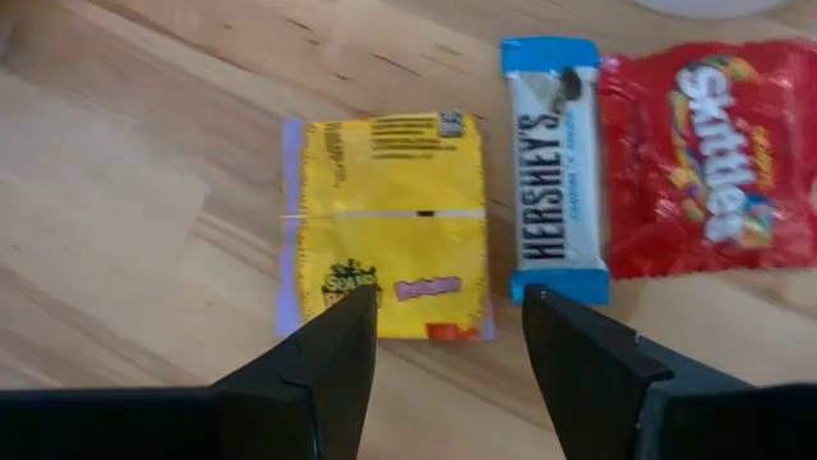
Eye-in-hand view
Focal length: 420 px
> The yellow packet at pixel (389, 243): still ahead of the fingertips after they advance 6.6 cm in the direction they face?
no
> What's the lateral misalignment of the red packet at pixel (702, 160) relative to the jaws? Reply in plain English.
8.5 cm to the right or so.
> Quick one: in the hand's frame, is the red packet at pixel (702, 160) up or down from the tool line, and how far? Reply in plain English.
Shift 2.9 cm up.
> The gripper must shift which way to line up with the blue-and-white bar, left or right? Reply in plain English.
Right, as far as I can tell.
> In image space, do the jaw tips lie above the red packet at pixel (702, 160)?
No.
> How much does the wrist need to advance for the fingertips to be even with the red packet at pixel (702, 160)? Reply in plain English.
Around 4.2 cm forward.
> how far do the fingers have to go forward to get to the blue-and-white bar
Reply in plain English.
Around 4.9 cm to go.
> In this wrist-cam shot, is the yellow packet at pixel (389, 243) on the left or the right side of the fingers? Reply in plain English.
I'm going with left.
